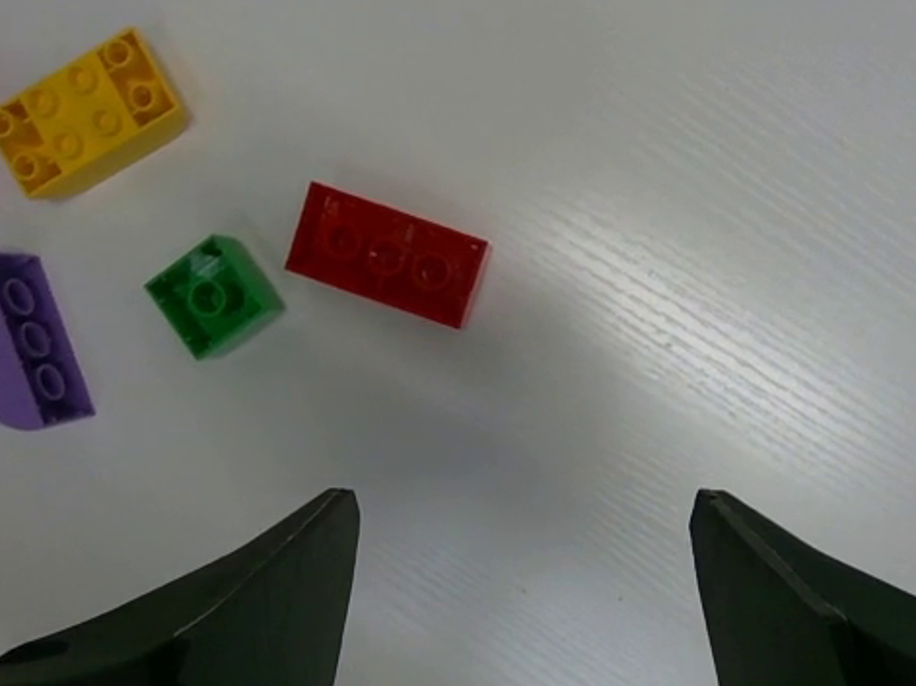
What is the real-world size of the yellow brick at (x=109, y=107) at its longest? 6.2 cm
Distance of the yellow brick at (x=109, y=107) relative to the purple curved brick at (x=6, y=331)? 8.4 cm
